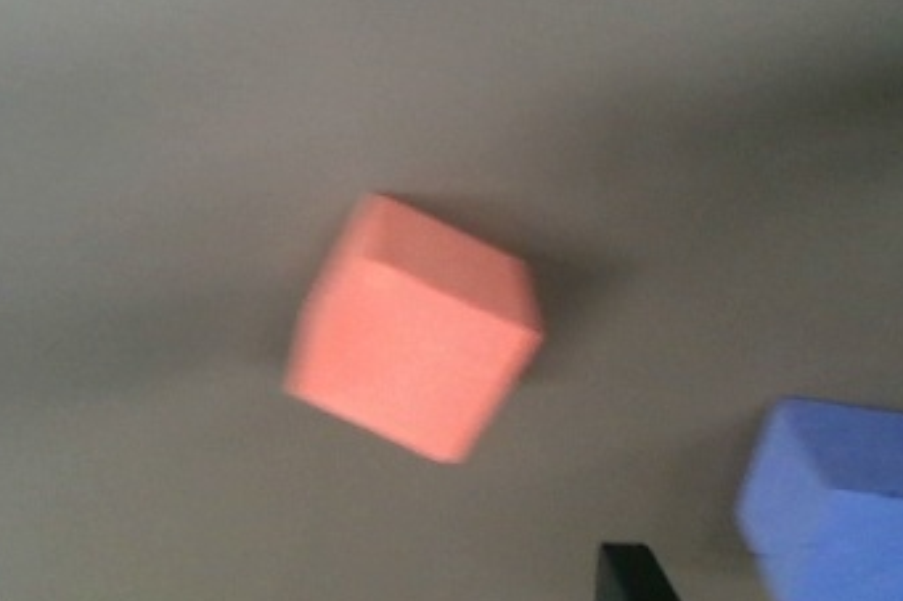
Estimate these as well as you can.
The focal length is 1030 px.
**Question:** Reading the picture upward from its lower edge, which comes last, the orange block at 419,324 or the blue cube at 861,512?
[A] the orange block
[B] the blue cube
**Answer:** A

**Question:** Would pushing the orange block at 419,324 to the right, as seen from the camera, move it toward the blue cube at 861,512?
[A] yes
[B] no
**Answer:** A

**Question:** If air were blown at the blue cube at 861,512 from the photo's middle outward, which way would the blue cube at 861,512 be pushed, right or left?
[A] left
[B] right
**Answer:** B

